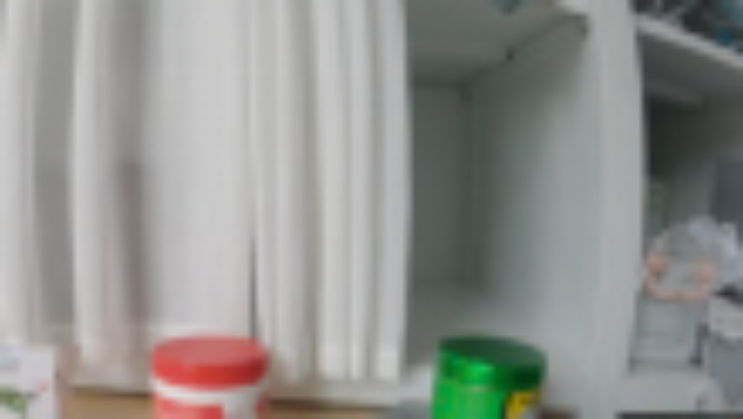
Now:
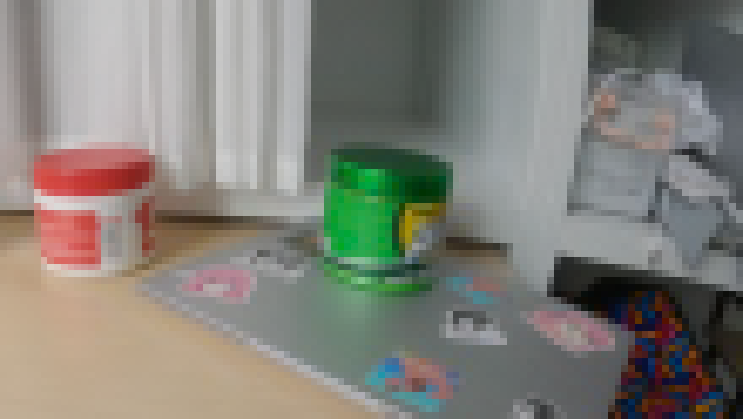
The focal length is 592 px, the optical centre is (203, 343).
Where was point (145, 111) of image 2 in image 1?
[260, 304]
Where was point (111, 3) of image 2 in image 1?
[220, 192]
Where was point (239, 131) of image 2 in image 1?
[344, 322]
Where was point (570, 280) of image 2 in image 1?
out of view
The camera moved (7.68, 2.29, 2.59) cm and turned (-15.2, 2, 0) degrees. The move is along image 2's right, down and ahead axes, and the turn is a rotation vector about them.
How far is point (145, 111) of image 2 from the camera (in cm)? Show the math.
Match in image 1: (260, 304)
Lens distortion: too large to triangulate
Depth: about 47.1 cm
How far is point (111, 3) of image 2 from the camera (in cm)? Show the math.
Match in image 1: (220, 192)
Lens distortion: too large to triangulate
Depth: about 44.4 cm
